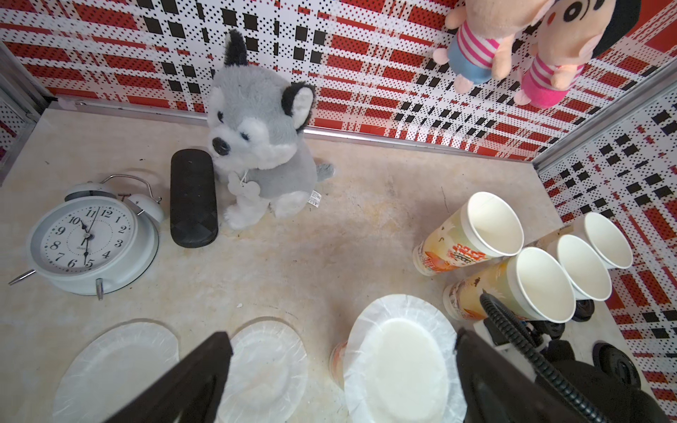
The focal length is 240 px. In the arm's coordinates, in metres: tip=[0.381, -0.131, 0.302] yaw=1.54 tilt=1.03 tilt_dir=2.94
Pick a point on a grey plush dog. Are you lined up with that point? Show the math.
Grey plush dog: pixel (256, 139)
Spot straight below the gripper: (286, 355)
Error right in the picture ≈ -0.069 m
Error up in the picture ≈ 0.193 m
Picture right, in the arm's axes = (cos(yaw), sin(yaw)) = (cos(1.54), sin(1.54)) = (0.031, 1.000)
Picture up, in the arm's axes = (-sin(yaw), cos(yaw)) = (-1.000, 0.031)
Move = error right × picture right + error up × picture up = -0.069 × (0.031, 1.000) + 0.193 × (-1.000, 0.031) = (-0.195, -0.063) m
Goal = tip + move = (0.381, -0.131) + (-0.195, -0.063) = (0.186, -0.194) m
Distance to move = √((-0.195)² + (-0.063)²) = 0.205 m
Lined up (within 0.02 m)? 0.205 ≥ 0.02, so no
